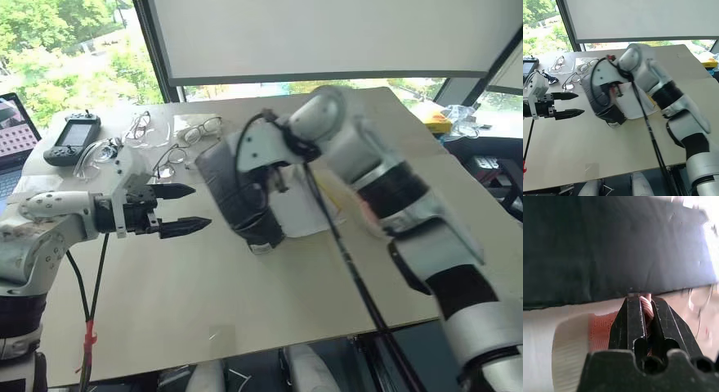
Who's closer to the camera, pixel <643, 305> or the pink shoe seen at <601, 331>? Answer in a sentence. For pixel <643, 305> versus the pink shoe seen at <601, 331>, closer to the camera is pixel <643, 305>.
pixel <659, 288> vs pixel <640, 336>, which is further away
Answer in a sentence. Between pixel <659, 288> and pixel <640, 336>, the one lying at greater depth is pixel <659, 288>.
By how much does the camera's distance to pixel <690, 275> exceed its distance to pixel <638, 302>? Round it. Answer in a sentence. Depth-wise, pixel <690, 275> exceeds pixel <638, 302> by 20cm.
Looking at this photo, is pixel <636, 222> farther from the camera than pixel <564, 287>? yes
